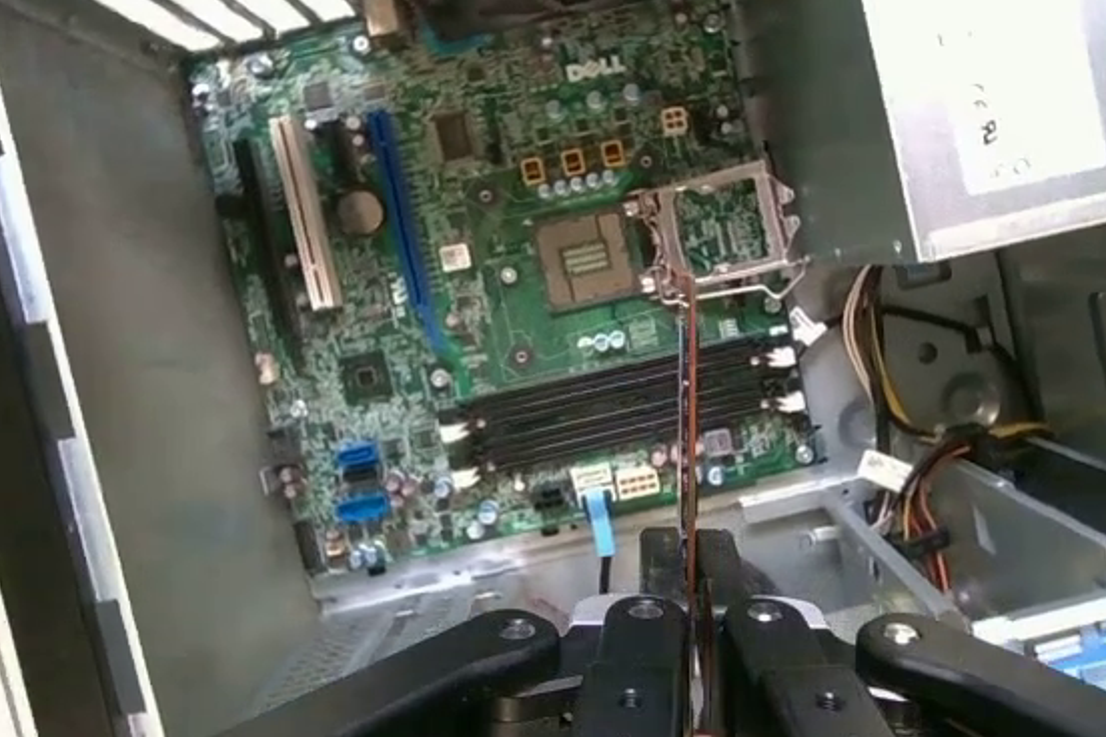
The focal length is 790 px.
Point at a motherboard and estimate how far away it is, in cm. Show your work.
Pixel: (459, 221)
Endpoints: (247, 321), (782, 220)
Size in pixels = sqrt((782 - 247)^2 + (321 - 220)^2) = 544 px
Physical size ≈ 24.5 cm
Depth = focal length * physical size / size in pixels = 790 * 24.5 / 544 = 35.6 cm
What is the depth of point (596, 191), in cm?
36.1
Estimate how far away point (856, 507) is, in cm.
37.6
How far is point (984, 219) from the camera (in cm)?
22.5
